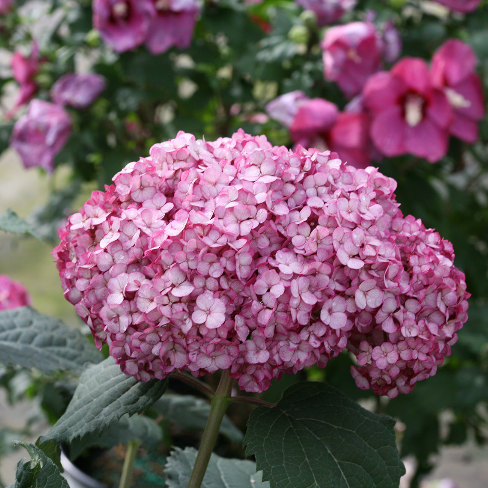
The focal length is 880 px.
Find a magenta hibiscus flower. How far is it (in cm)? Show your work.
Pixel: (408, 111)
Edge pixels: (391, 70), (431, 162)
Size in pixels = sqrt((431 - 391)**2 + (162 - 70)**2) = 100 px
Actual size ~ 7.0 cm
Distance from the camera = focal length * actual size / size in pixels = 880 * 7.0 / 100 = 61.6 cm
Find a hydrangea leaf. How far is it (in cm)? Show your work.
Pixel: (103, 401)
Edge pixels: (41, 438), (165, 379)
Size in pixels = sqrt((165 - 41)**2 + (438 - 379)**2) = 137 px
Actual size ~ 5.9 cm
Distance from the camera = focal length * actual size / size in pixels = 880 * 5.9 / 137 = 37.9 cm
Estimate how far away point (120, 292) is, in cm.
34.8
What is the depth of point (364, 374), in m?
0.370
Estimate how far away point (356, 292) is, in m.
0.347
